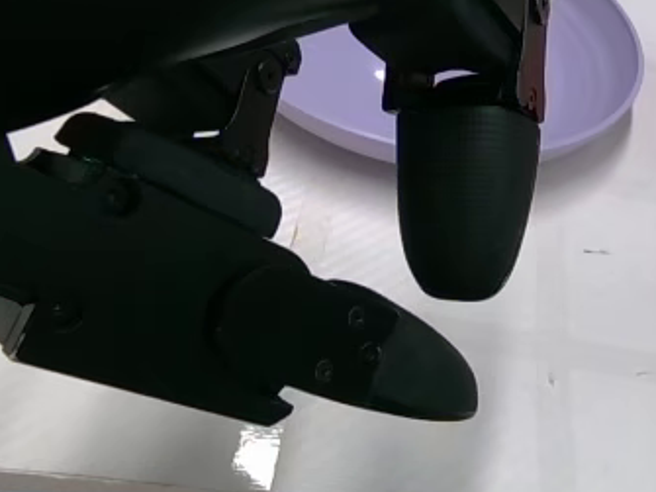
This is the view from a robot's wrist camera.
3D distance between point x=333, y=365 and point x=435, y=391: 2 cm
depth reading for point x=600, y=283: 28 cm
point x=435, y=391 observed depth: 13 cm
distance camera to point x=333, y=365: 11 cm
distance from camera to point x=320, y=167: 30 cm
